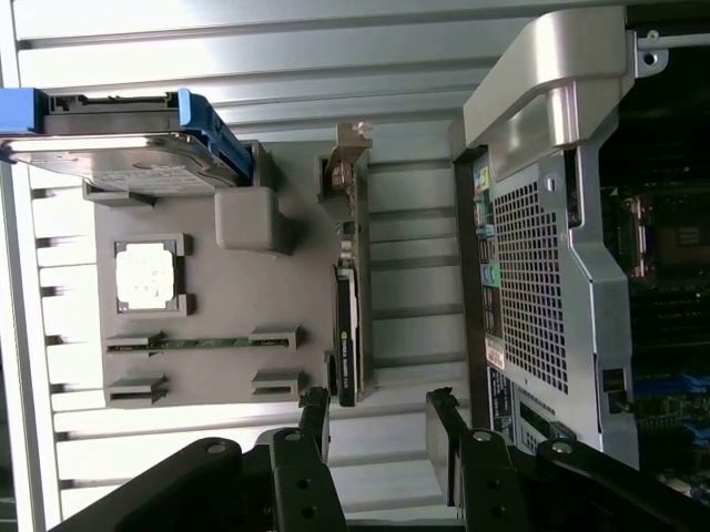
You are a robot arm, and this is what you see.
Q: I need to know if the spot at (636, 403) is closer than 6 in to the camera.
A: nope
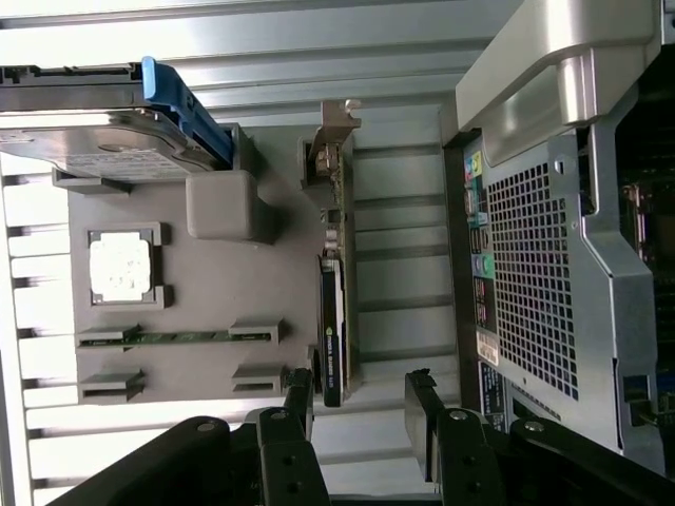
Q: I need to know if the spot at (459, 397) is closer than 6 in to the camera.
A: nope
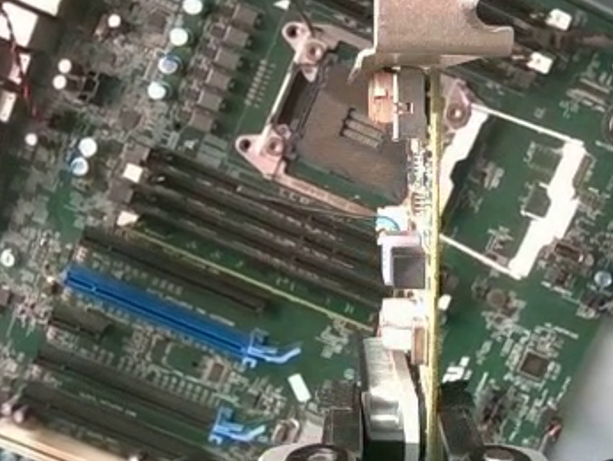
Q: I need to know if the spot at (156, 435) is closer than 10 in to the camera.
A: nope
